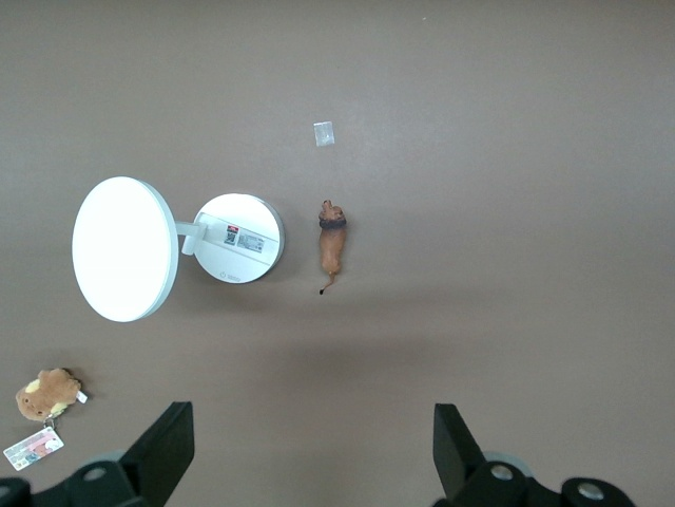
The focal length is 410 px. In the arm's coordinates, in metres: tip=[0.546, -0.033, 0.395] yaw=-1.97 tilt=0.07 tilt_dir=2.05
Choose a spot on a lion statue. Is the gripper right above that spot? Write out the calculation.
Lion statue: at (332, 239)
Going straight down, the gripper lands at: (347, 260)
Gap right in the picture ≈ -0.016 m
Gap up in the picture ≈ 0.035 m
Picture right, in the arm's axes = (cos(yaw), sin(yaw)) = (cos(-1.97), sin(-1.97)) = (-0.389, -0.921)
Picture up, in the arm's axes = (-sin(yaw), cos(yaw)) = (0.921, -0.389)
Move = gap right × picture right + gap up × picture up = -0.016 × (-0.389, -0.921) + 0.035 × (0.921, -0.389) = (0.038, 0.001) m
Goal = tip + move = (0.546, -0.033) + (0.038, 0.001) = (0.584, -0.032) m
Length of the move = √(0.038² + 0.001²) = 0.038 m
Lined up (within 0.02 m)? 0.038 ≥ 0.02, so no
